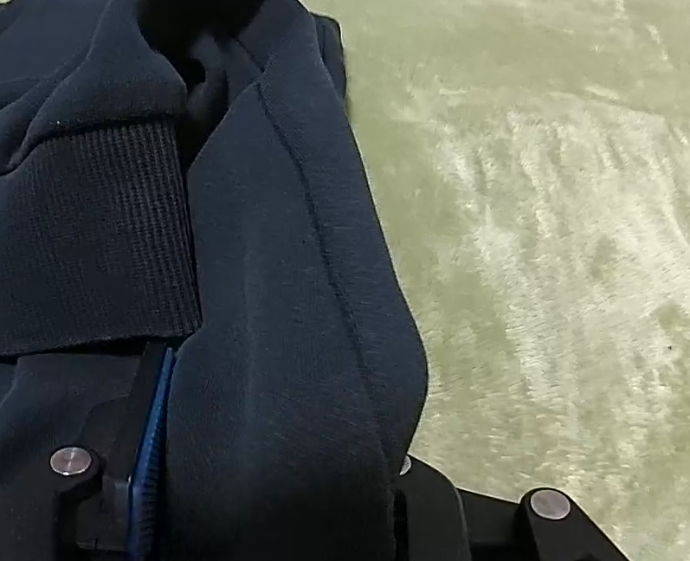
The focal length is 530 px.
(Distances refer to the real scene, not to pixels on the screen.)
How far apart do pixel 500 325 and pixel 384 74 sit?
14.4 centimetres

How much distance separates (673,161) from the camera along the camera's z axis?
24.6 centimetres

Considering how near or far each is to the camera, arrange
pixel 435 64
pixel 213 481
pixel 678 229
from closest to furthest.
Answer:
pixel 213 481
pixel 678 229
pixel 435 64

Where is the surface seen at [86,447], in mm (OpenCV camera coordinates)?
(-42, 29, 80)

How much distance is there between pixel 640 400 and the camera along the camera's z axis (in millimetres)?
179

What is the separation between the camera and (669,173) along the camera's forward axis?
0.789ft

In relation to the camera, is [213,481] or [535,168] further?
[535,168]

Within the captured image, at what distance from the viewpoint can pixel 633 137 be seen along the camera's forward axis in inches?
9.87

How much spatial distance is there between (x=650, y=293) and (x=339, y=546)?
0.183 metres

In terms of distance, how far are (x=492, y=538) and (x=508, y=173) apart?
0.600 feet

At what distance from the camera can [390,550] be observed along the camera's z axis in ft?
0.256

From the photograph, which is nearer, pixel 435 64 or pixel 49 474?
pixel 49 474

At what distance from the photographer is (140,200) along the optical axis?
132 millimetres

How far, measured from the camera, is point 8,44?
0.251 meters

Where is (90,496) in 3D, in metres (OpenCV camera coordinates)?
(-0.038, 0.035, 0.073)

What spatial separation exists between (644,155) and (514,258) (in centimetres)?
11.4

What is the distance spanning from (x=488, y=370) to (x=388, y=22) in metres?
0.210

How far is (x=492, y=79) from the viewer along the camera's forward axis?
26.5cm

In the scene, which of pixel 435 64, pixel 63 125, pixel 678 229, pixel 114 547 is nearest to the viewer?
pixel 114 547

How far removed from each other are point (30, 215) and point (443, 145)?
17.5 centimetres

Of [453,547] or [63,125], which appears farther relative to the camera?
[63,125]

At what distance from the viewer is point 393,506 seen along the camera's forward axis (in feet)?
0.262

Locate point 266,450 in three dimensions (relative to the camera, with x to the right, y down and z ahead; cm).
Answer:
(-1.3, 2.9, 8.8)
